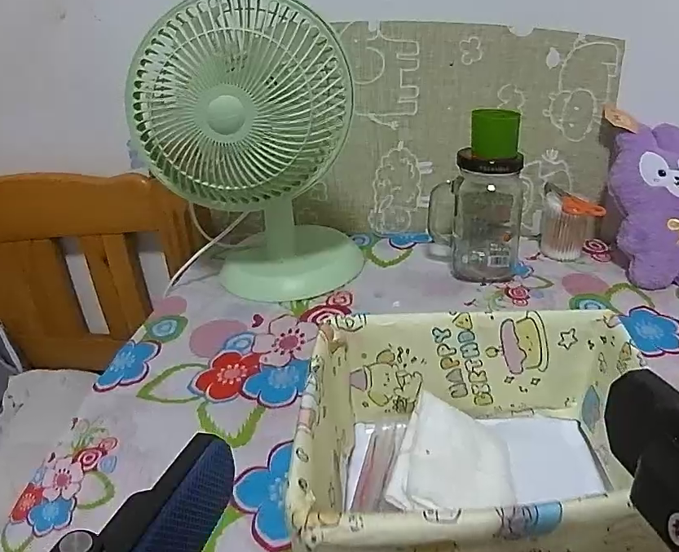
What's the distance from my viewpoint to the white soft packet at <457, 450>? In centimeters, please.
approx. 26.8 cm

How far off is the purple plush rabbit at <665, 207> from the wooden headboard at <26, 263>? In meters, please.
approx. 0.972 m

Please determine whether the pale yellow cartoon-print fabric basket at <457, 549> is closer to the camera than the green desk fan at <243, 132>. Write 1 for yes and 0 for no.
1

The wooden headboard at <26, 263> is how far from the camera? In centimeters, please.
approx. 76.6 cm

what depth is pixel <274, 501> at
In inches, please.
approx. 12.0 in

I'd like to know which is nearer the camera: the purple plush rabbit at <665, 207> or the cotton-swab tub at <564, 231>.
the purple plush rabbit

